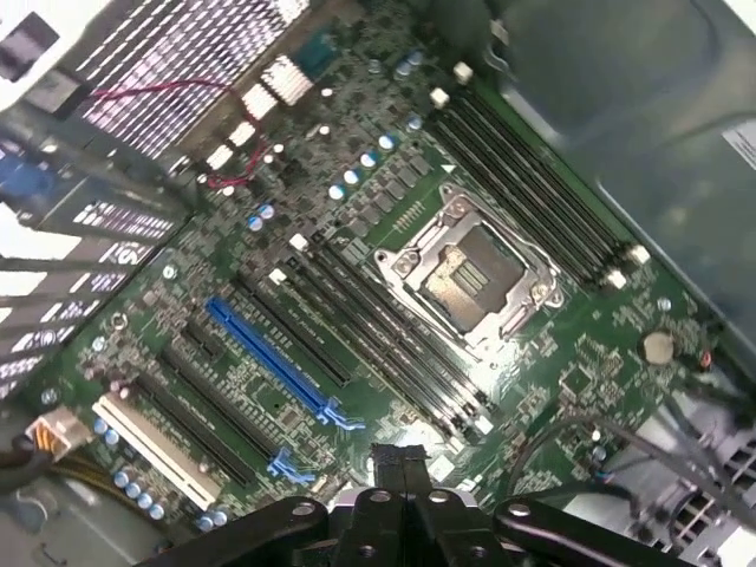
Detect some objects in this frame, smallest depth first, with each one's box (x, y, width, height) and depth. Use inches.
1. red wire: [90, 79, 176, 110]; 10.7 in
2. green motherboard: [30, 1, 673, 514]; 10.8 in
3. black cable: [519, 481, 122, 38]; 11.0 in
4. black cable: [667, 491, 30, 61]; 11.7 in
5. black cable: [679, 378, 77, 47]; 12.2 in

